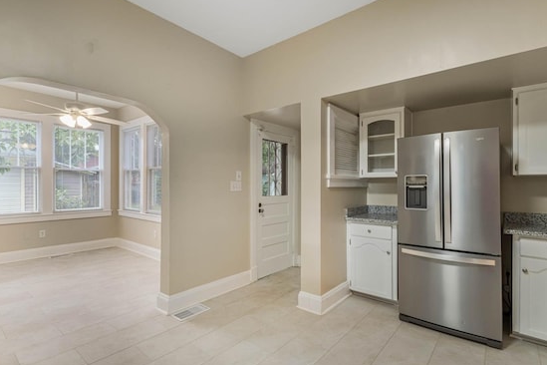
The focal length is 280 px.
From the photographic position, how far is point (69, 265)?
452 centimetres

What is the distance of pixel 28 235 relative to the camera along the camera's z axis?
4857mm

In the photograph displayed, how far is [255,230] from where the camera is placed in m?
3.80

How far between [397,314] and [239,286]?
1855 mm

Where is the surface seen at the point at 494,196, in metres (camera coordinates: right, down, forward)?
(1.78, 0.12, 2.19)

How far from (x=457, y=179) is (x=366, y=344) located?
1586 mm

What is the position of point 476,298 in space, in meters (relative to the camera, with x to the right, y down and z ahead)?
(1.69, 0.96, 2.26)

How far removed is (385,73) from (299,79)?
3.08 feet

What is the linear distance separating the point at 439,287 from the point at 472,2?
230 cm

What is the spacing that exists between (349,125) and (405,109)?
63 centimetres

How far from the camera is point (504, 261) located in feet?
9.45

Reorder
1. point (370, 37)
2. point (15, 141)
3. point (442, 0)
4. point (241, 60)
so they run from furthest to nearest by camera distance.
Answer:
point (15, 141), point (241, 60), point (370, 37), point (442, 0)

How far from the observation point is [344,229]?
3278 millimetres

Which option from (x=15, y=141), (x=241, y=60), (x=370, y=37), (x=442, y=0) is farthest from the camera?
(x=15, y=141)

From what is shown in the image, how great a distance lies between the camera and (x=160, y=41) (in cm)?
287

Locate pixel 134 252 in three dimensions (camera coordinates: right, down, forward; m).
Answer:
(-2.64, 1.34, 5.40)

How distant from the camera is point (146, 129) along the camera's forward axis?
5.30m

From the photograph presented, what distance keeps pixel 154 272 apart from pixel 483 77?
4.63 meters

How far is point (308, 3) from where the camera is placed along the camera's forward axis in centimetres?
254

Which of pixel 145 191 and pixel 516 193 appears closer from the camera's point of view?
pixel 516 193

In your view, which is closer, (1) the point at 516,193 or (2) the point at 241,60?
(1) the point at 516,193

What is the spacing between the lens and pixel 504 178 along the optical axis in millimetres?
2826

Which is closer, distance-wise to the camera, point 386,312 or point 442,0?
point 442,0
